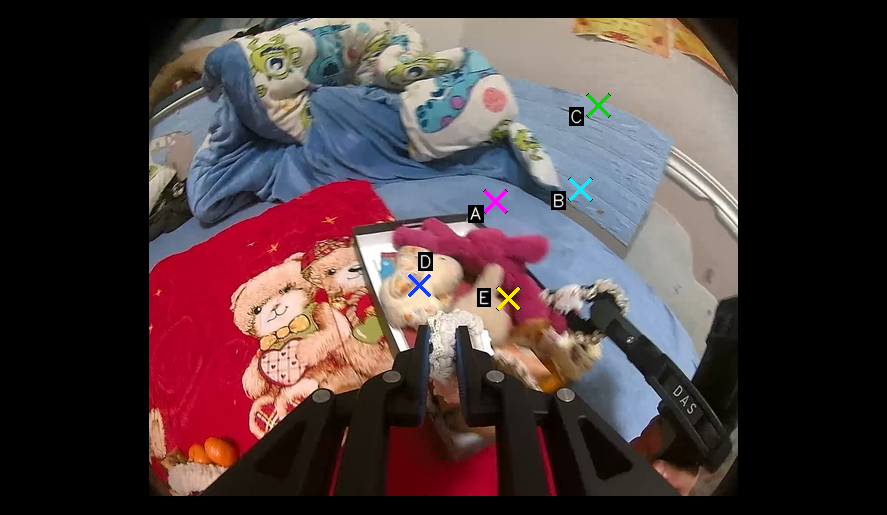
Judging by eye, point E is 0.27 metres from the camera.
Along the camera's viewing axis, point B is 0.65 metres out.
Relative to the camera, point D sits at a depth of 0.23 metres.
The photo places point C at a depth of 0.48 metres.
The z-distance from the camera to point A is 0.57 metres.
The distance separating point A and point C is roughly 0.50 metres.
